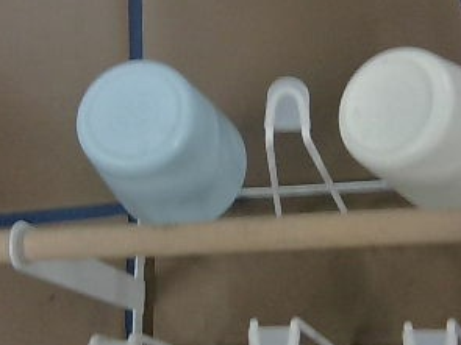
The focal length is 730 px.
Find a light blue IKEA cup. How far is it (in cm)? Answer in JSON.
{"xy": [160, 144], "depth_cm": 32.0}
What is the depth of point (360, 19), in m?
0.50
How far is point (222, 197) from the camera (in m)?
0.37
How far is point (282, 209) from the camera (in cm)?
46.8
